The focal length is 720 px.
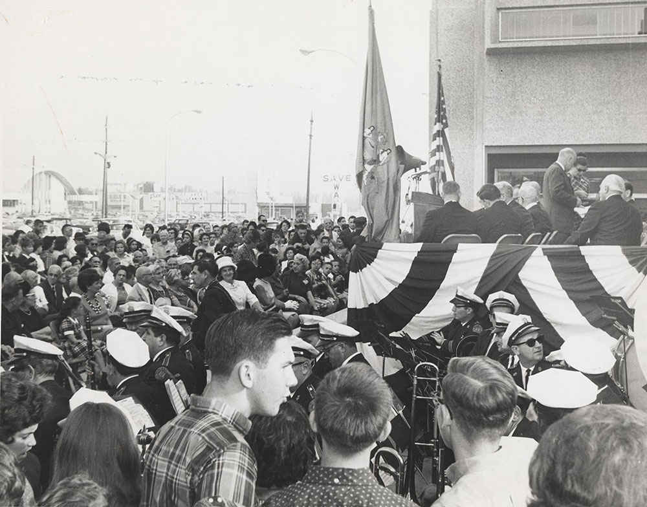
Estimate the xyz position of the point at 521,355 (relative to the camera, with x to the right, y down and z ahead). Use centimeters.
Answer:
(116, 60, 424)

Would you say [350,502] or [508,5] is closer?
[350,502]

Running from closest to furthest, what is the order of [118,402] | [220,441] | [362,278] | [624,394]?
1. [220,441]
2. [118,402]
3. [624,394]
4. [362,278]

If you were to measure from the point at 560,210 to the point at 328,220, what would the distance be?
174 cm

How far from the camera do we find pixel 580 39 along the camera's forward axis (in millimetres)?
4488

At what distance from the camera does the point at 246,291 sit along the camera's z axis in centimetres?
564

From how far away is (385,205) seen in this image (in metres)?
4.86

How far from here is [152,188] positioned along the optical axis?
17.6 ft

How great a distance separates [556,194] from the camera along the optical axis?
15.1 feet

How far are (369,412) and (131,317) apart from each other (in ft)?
9.62

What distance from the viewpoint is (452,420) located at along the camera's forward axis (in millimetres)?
2100

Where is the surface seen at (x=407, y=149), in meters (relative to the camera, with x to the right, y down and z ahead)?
(0.56, -0.69, 4.81)

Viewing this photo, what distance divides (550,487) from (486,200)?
352 centimetres

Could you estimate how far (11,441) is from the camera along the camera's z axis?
8.30 feet

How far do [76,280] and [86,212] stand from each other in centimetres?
67

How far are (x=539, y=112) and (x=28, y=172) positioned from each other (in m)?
3.36

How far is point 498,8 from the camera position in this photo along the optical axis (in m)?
4.61

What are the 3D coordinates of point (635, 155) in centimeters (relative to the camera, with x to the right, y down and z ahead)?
(191, -60, 442)

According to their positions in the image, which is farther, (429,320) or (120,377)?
(429,320)

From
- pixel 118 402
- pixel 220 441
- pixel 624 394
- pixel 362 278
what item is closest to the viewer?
pixel 220 441

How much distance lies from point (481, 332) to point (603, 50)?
188cm

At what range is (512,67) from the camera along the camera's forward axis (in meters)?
4.59

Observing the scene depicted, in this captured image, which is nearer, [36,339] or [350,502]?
[350,502]
